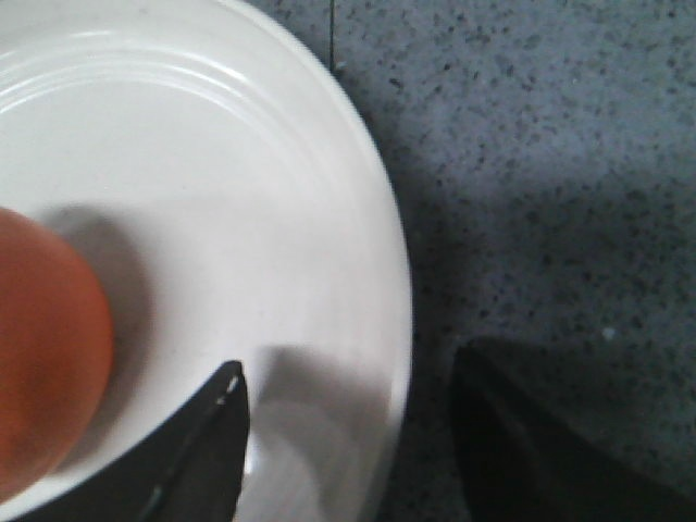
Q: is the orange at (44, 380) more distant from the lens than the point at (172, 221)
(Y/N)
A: N
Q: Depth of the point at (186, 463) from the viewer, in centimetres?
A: roughly 7.7 cm
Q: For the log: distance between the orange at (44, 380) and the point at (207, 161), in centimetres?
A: roughly 6.8 cm
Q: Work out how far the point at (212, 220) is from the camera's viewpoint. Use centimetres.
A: roughly 14.3 cm
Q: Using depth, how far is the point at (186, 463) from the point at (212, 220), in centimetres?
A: roughly 7.8 cm
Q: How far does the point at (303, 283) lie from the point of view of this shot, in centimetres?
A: roughly 12.7 cm
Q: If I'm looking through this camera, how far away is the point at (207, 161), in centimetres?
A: roughly 14.8 cm
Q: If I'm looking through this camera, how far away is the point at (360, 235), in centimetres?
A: roughly 11.3 cm
